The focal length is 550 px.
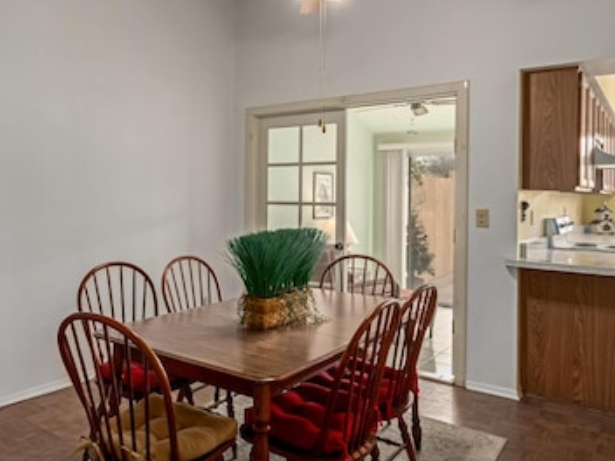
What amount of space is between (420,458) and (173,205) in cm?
247

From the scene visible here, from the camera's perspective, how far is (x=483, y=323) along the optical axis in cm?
383

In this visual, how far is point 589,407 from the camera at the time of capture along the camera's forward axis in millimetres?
3623

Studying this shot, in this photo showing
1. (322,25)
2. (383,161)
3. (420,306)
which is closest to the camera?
(420,306)

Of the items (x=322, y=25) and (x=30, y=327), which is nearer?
(x=30, y=327)

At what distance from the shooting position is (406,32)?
395cm

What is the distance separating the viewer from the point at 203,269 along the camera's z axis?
4.42 m

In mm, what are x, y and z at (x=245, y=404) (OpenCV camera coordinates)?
(-414, 1105, 3588)

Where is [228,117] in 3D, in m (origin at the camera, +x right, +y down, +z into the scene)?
(-0.71, -1.00, 4.78)

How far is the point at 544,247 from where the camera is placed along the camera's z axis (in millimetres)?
4022

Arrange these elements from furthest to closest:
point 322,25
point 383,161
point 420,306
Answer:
1. point 383,161
2. point 322,25
3. point 420,306

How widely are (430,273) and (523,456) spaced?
4365 millimetres

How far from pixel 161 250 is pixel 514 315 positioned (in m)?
2.46

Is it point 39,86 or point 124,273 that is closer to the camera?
point 39,86

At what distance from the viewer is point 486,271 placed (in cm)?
380

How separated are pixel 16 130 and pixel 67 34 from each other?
739 mm

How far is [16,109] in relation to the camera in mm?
3039

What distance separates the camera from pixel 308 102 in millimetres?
4419

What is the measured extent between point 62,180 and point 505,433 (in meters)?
2.95

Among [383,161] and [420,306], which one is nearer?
[420,306]

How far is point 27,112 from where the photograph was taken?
310 cm

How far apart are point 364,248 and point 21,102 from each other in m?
4.70

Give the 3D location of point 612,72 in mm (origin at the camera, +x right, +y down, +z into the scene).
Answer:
(1886, -1008, 3730)
